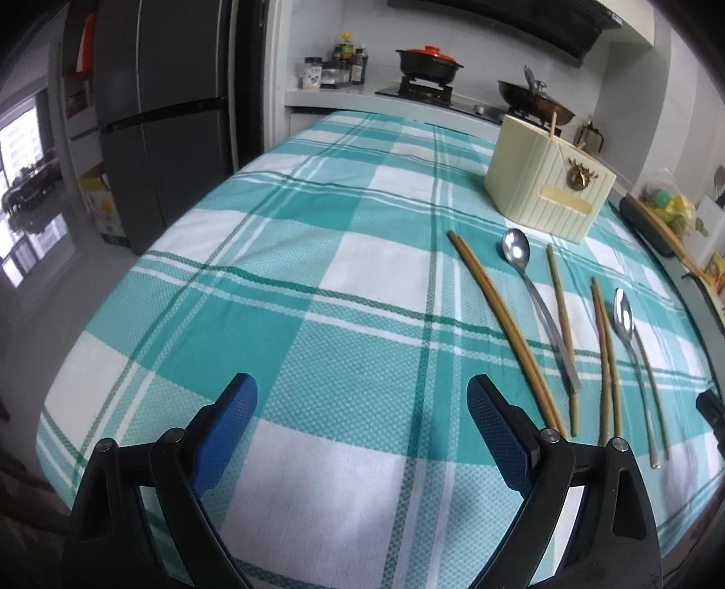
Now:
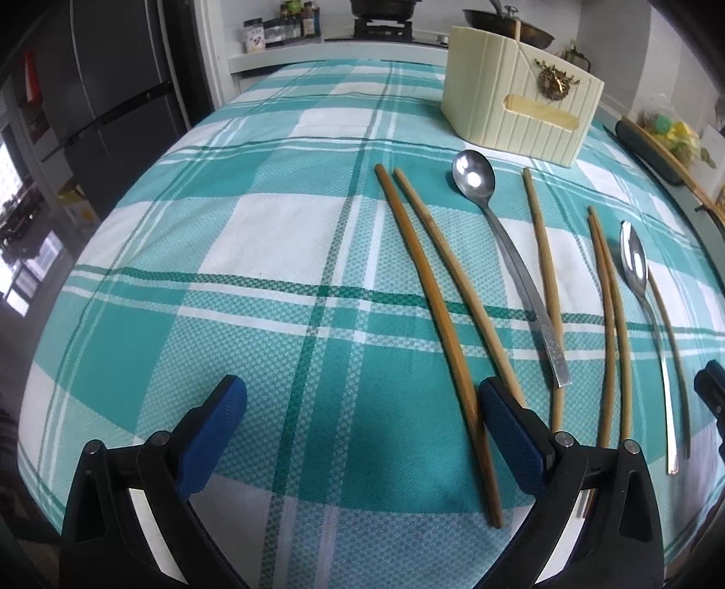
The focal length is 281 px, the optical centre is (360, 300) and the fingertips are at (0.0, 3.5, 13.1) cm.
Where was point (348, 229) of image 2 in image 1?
[438, 277]
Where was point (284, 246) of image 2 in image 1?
[393, 281]
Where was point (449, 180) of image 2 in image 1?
[498, 250]
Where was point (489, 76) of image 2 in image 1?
[533, 169]
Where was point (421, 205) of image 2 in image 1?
[482, 267]
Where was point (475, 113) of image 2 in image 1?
[516, 197]
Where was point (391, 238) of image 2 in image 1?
[466, 287]
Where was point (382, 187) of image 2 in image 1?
[456, 249]
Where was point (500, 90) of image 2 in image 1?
[539, 180]
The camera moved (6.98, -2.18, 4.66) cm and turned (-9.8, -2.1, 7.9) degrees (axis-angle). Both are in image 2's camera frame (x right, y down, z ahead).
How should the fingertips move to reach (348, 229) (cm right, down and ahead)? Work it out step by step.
Same point in image 1: (438, 277)
Lens distortion: small
Without the rotation = (438, 277) rotated by (9.8, 2.1, -7.9) degrees = (444, 215)
Parallax in x = 444 - 348 = 96 px
Pixels from centre = 444 - 360 = 84 px
Depth = (focal length * move right - pixels from centre * move ahead) / parallax = (281 * 6.98 - 84 * 4.66) / 96 = (1961.38 - 391.44) / 96 = 1569.94 / 96 = 16.4 cm
Right of the camera = (x - centre x) * depth / focal length = (348 - 360) * 16.4 / 281 = -0.7 cm
Down from the camera = (y - centre y) * depth / focal length = (229 - 300) * 16.4 / 281 = -4.1 cm
Offset = (right, down, depth) - fingertips = (-0.7, -4.1, 16.4) - (0.0, 3.5, 13.1) = (-0.7, -7.6, 3.3) cm
Between the fingers? no
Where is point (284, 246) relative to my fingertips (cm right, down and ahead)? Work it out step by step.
Same point in image 1: (393, 281)
Lens distortion: small
Without the rotation = (393, 281) rotated by (9.8, 2.1, -7.9) degrees = (398, 226)
Parallax in x = 398 - 284 = 114 px
Pixels from centre = 398 - 360 = 38 px
Depth = (focal length * move right - pixels from centre * move ahead) / parallax = (281 * 6.98 - 38 * 4.66) / 114 = (1961.38 - 177.08) / 114 = 1784.3 / 114 = 15.7 cm
Right of the camera ≈ -4.4 cm
Down from the camera ≈ -3.1 cm
Offset = (right, down, depth) - fingertips = (-4.4, -3.1, 15.7) - (0.0, 3.5, 13.1) = (-4.4, -6.6, 2.6) cm
Between the fingers? no
